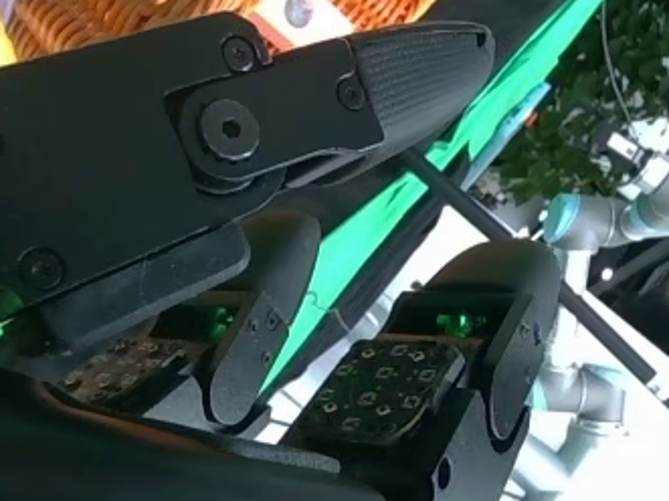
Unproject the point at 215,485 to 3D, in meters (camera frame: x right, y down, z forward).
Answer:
(-0.010, 0.019, 0.065)

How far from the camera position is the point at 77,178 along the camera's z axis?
76 millimetres

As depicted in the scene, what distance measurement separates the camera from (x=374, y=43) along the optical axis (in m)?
0.096

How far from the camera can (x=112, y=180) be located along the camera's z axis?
0.256 ft

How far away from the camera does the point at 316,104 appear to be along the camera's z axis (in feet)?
0.299

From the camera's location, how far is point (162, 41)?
8.2 centimetres

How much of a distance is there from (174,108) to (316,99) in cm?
1.7

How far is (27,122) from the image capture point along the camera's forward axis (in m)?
0.074

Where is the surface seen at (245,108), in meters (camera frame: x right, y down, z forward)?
(-0.009, -0.015, 0.086)

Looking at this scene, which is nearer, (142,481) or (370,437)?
(142,481)

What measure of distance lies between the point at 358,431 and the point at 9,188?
0.172 feet

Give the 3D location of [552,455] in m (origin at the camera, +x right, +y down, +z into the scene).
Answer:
(0.399, 0.376, 1.390)

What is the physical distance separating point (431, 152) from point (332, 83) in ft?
2.725

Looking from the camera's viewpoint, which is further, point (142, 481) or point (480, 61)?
point (480, 61)

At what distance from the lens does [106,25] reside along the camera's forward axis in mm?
247

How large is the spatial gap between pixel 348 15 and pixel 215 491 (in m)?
0.387

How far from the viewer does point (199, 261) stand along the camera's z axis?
0.283ft

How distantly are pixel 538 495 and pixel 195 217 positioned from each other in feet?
4.706

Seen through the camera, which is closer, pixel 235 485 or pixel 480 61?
pixel 235 485

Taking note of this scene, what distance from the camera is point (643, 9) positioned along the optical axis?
2.684m
